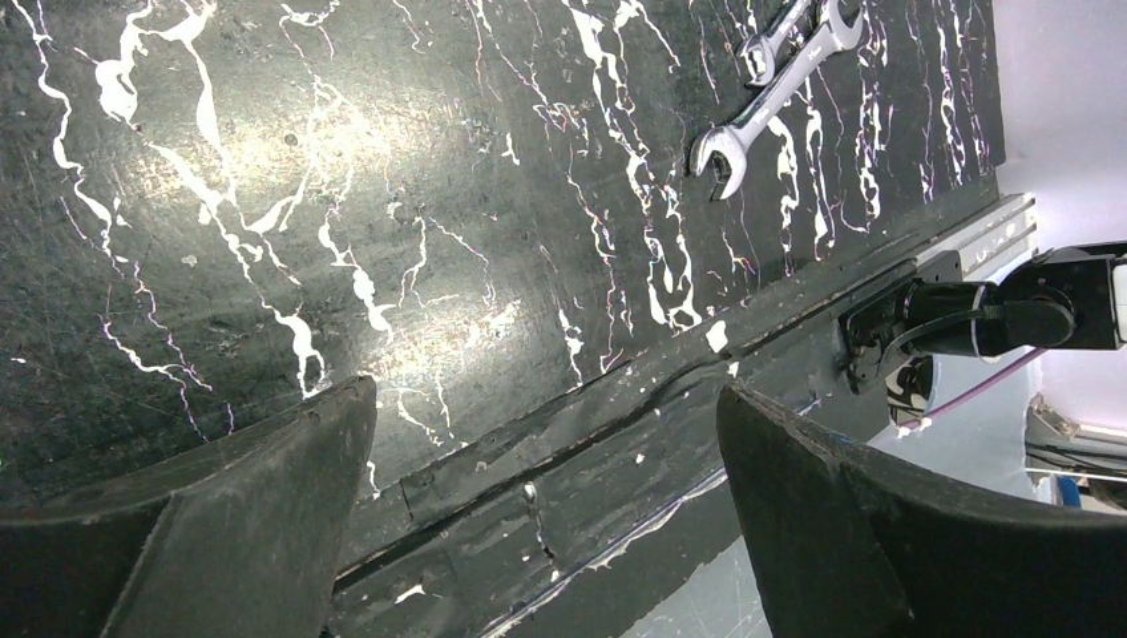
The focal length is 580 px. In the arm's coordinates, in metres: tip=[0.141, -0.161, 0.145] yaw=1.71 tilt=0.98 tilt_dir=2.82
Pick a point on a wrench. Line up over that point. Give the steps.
Wrench: pixel (726, 140)
Where the gripper would land: (383, 353)
Offset right in the picture ≈ 0.213 m
Offset up in the picture ≈ 0.126 m
Picture right, in the arm's axes = (cos(yaw), sin(yaw)) = (cos(1.71), sin(1.71)) = (-0.139, 0.990)
Picture up, in the arm's axes = (-sin(yaw), cos(yaw)) = (-0.990, -0.139)
Move = offset right * picture right + offset up * picture up = 0.213 * (-0.139, 0.990) + 0.126 * (-0.990, -0.139) = (-0.154, 0.193) m
New position = tip + move = (0.141, -0.161) + (-0.154, 0.193) = (-0.013, 0.032) m
Length of the move = sqrt((-0.154)^2 + 0.193^2) = 0.247 m
Lined up already (within 0.02 m)? 0.247 >= 0.02, so no
